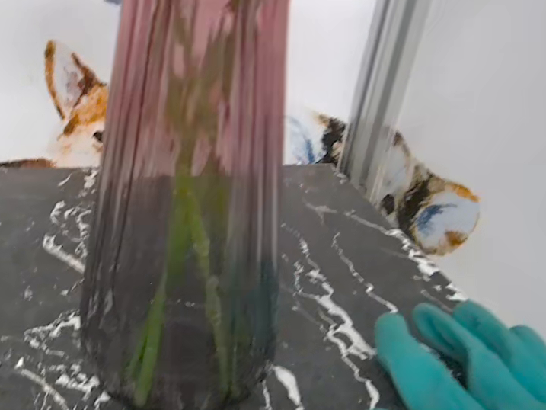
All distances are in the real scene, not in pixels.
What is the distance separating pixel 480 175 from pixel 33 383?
373mm

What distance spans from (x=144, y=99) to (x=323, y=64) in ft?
1.27

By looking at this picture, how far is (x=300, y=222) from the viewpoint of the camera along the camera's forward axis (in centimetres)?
43.7

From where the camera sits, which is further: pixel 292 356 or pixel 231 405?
pixel 292 356

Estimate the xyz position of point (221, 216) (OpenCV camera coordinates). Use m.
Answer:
(-0.022, 0.005, 0.208)

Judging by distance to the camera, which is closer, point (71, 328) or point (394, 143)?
point (71, 328)

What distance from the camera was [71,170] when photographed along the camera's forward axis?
0.46 m

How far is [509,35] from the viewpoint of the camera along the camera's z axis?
44.0 centimetres

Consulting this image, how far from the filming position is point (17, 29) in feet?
1.46

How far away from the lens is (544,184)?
40.6 centimetres

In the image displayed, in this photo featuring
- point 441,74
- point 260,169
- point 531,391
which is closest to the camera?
point 260,169

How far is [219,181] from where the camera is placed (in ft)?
0.66

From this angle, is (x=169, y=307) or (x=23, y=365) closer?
(x=169, y=307)

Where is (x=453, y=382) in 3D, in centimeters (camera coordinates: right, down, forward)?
(8.5, 8.3, 26.6)

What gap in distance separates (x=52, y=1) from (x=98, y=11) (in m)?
0.04

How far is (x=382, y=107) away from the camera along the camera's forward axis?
557 millimetres

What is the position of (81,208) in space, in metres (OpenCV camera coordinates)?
(-0.159, 0.002, 0.402)

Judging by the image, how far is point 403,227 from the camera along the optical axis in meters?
0.55

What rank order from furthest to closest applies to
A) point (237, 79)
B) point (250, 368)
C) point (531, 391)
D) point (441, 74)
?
1. point (441, 74)
2. point (531, 391)
3. point (250, 368)
4. point (237, 79)

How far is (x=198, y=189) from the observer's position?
20.1 centimetres

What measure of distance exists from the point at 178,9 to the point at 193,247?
0.270ft

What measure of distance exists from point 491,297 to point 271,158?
0.30 metres

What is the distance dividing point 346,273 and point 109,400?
197mm
